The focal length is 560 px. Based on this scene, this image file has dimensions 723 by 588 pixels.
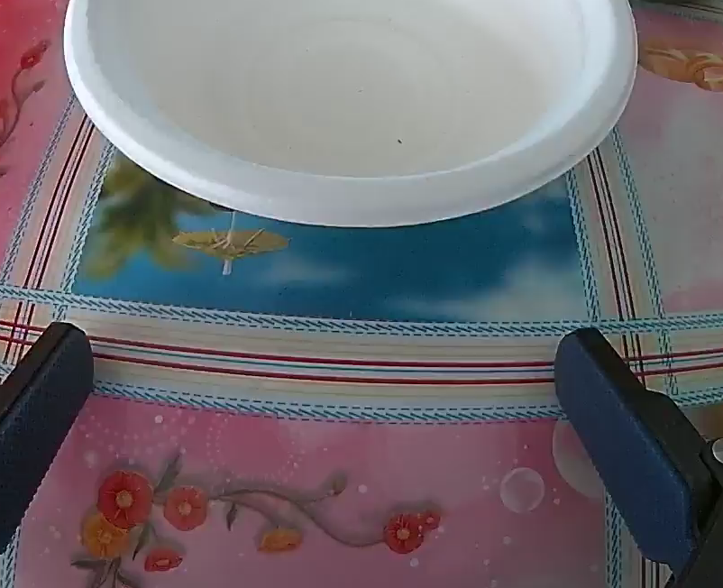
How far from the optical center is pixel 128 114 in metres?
0.087

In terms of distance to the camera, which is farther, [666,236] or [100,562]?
[666,236]

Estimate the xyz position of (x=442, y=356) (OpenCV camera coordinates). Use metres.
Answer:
(0.017, 0.014, 0.119)

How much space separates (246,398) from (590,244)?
90mm

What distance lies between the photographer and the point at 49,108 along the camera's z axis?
0.140m

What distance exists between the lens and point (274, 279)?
0.124 metres

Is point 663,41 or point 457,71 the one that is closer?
point 457,71

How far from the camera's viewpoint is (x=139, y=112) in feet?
0.289

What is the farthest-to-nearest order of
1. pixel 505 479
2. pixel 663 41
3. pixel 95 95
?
1. pixel 663 41
2. pixel 505 479
3. pixel 95 95

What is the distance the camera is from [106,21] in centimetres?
10.0

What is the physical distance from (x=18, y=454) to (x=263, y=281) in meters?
0.066

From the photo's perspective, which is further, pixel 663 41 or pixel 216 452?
pixel 663 41

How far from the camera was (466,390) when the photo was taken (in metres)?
0.116

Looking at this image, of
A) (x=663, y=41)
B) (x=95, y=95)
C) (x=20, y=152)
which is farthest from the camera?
(x=663, y=41)

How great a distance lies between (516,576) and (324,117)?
11.5cm

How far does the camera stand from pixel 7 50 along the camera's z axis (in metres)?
0.149

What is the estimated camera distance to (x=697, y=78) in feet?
0.533

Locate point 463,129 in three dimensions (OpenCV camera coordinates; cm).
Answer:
(2.5, -3.9, 13.0)

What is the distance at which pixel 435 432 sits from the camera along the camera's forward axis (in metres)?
0.112

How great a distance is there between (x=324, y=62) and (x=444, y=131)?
0.038 meters

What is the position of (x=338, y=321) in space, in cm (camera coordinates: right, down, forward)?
(-0.5, 0.6, 12.1)

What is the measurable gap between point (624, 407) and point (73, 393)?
0.328 ft

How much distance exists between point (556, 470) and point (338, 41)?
121 mm
